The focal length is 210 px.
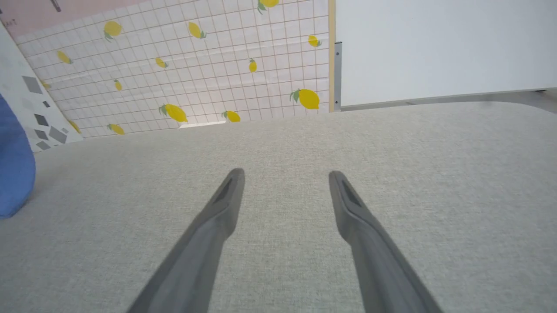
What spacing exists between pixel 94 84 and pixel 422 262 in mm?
1235

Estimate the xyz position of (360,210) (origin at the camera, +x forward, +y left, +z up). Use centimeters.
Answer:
(8.1, -3.1, -2.1)

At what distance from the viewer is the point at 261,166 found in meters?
0.269

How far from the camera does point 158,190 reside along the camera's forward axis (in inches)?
10.06

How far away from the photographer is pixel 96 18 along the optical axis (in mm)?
750

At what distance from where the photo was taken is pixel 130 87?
90.2cm

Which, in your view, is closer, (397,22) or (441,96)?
(397,22)

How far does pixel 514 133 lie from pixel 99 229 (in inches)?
20.29

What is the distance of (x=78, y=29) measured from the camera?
0.774 meters

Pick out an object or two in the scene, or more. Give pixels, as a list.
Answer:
- garment [12,169]

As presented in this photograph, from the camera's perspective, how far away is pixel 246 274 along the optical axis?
165mm

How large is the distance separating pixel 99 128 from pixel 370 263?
134.5cm

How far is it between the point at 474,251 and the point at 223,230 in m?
0.195

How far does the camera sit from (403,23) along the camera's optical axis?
856 mm

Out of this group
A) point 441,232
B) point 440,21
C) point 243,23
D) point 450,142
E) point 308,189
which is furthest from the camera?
point 440,21

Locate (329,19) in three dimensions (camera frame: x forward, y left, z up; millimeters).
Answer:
(717, -172, 460)

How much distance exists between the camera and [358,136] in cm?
30.3

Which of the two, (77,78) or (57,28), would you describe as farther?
(77,78)
